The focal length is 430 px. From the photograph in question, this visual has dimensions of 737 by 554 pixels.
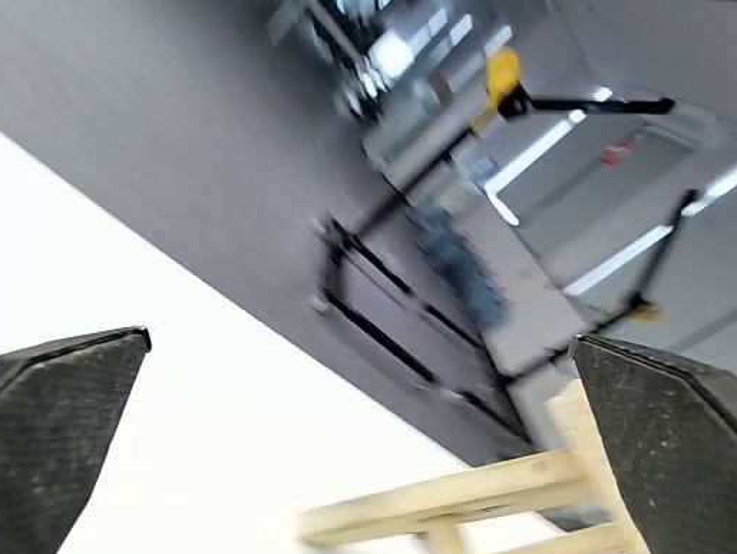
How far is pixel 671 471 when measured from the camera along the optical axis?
0.07 meters

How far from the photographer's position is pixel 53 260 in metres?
0.34

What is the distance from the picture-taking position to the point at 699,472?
6.0 cm

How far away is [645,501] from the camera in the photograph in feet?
0.23

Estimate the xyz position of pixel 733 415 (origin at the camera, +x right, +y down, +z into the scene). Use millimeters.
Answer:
(49, 18, 57)

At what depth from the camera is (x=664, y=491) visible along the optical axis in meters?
0.07

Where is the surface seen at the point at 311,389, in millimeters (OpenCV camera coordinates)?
(-60, 120, 455)

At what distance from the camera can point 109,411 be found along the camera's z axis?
0.08 metres

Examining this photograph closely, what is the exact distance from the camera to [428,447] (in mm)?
542

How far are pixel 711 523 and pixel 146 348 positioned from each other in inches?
4.16

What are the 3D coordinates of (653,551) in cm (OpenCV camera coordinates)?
(4.7, 4.5, 6.8)

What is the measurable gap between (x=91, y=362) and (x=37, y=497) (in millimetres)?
22

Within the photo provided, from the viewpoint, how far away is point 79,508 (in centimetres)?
7.4

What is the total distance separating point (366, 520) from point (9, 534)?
10.99 inches

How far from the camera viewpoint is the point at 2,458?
57 mm

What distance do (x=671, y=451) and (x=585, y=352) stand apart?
0.099 ft

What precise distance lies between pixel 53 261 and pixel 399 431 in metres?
0.39
